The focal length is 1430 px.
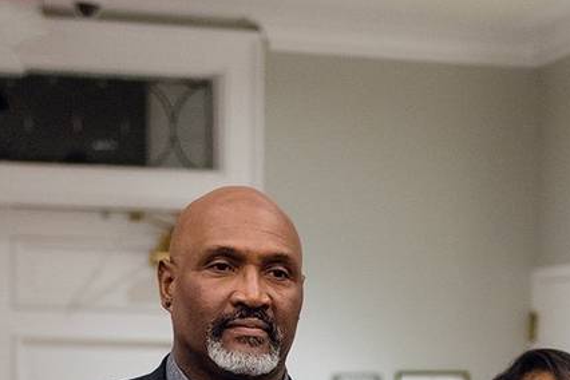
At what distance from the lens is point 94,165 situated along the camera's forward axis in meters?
5.32

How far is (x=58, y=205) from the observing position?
5.25 meters

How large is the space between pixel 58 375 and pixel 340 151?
1365 millimetres

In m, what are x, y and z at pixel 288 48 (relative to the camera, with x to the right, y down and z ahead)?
(0.01, -0.54, 5.53)

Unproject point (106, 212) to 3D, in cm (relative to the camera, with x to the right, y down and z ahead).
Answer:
(-65, 8, 532)

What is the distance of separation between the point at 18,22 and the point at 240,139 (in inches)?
35.0

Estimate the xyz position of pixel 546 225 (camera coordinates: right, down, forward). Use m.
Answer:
(1.04, 0.14, 5.61)

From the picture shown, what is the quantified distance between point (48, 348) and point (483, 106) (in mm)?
1949

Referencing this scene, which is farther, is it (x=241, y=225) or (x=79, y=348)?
(x=79, y=348)

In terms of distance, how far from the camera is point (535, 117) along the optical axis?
5760 mm

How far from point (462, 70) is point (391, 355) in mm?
1175

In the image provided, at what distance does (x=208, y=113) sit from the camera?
547 centimetres

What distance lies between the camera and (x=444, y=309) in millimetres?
5652

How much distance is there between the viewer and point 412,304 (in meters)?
5.63

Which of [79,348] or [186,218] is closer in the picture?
[186,218]

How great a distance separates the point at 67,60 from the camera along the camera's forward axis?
17.4 ft

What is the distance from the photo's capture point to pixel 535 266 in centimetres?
570

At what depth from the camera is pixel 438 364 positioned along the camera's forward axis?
5604 millimetres

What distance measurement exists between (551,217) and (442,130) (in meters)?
0.56

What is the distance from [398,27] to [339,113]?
402mm
